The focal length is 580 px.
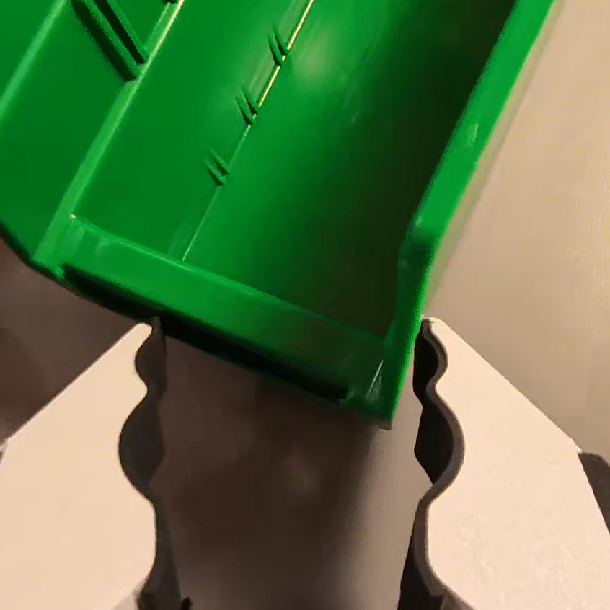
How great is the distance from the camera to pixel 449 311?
171 mm

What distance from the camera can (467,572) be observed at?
2.74 inches

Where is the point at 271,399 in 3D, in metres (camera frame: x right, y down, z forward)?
(-0.010, 0.030, 0.173)

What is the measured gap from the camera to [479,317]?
0.553ft

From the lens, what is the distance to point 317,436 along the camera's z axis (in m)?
0.17

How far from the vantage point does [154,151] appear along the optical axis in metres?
0.17

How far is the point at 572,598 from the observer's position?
0.07 metres

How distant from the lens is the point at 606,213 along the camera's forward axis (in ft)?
0.56

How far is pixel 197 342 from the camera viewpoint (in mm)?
152

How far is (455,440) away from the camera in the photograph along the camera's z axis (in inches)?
3.68
